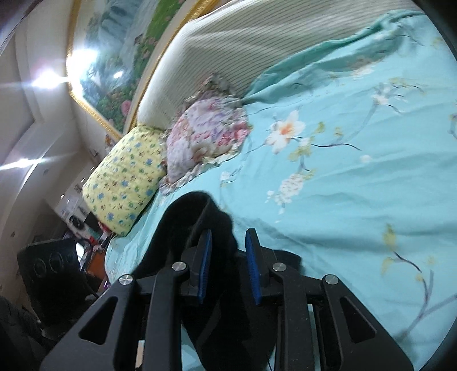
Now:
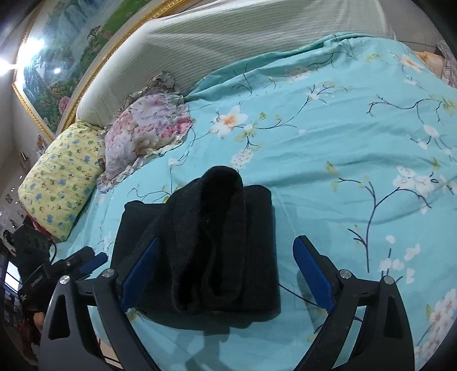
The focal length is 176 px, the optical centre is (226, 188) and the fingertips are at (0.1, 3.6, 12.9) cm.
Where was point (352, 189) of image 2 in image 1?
[405, 280]
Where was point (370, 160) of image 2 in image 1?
[446, 232]
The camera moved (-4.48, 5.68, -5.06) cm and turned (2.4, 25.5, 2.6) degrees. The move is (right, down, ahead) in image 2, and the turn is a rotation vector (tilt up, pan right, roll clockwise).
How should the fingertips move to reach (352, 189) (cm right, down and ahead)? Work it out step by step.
Match in image 1: (405, 280)
Lens distortion: too large to triangulate
Depth ≈ 14.7 cm
Right of the camera ≈ 12.9 cm
Down from the camera ≈ 0.1 cm
From the fingertips = (right, down, depth) − fingertips = (12.9, 0.1, 14.7) − (0.1, 3.6, 12.9) = (12.8, -3.5, 1.8) cm
Would closing now pinch that exact spot? no
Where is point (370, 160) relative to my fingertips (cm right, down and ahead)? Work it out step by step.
Match in image 1: (446, 232)
Lens distortion: too large to triangulate
Depth ≈ 14.8 cm
Right of the camera ≈ 16.4 cm
Down from the camera ≈ -3.2 cm
From the fingertips = (right, down, depth) − fingertips = (16.4, -3.2, 14.8) − (0.1, 3.6, 12.9) = (16.3, -6.8, 1.9) cm
Would closing now pinch that exact spot? no
